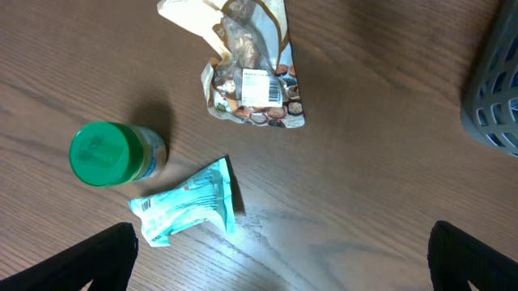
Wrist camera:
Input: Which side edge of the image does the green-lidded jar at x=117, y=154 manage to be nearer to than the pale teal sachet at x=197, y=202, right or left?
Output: left
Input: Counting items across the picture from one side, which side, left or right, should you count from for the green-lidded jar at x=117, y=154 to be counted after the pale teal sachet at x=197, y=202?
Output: right
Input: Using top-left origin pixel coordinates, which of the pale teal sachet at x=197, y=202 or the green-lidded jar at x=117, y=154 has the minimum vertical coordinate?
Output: the green-lidded jar
